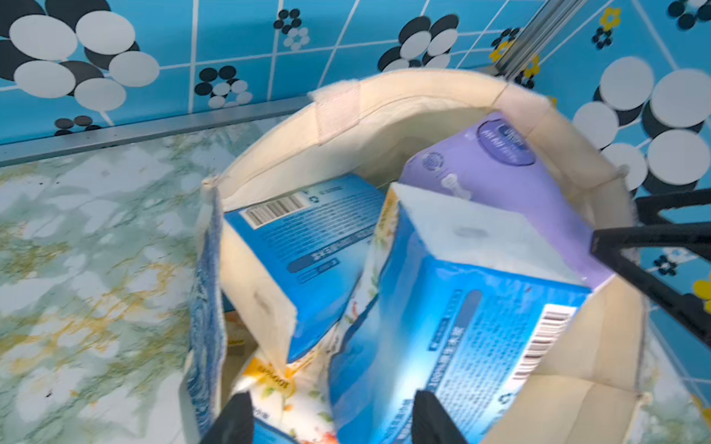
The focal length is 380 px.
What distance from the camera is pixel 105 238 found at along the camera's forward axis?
0.419m

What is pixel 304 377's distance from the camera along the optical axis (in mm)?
242

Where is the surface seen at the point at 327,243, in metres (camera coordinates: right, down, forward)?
(-0.019, 0.013, 0.250)

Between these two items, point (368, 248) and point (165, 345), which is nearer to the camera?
point (368, 248)

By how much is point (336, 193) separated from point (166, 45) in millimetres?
299

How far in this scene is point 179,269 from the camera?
0.437 meters

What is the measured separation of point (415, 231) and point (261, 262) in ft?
0.326

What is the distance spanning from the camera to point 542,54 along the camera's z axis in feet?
2.428

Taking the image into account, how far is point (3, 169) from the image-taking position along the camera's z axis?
40.4cm

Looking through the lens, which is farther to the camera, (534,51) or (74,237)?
(534,51)

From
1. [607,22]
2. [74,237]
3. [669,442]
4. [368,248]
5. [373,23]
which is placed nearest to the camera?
[368,248]

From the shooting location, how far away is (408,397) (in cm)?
19.5

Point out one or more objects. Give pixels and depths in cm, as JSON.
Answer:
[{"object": "blue pack", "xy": [457, 326], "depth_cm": 18.1}]

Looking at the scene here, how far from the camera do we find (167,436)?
38.4 centimetres

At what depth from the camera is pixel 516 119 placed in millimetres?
312

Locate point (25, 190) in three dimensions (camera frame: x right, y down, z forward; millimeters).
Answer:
(-383, -34, 405)

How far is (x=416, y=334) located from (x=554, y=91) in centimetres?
71.4

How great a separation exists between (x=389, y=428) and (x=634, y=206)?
0.233 m
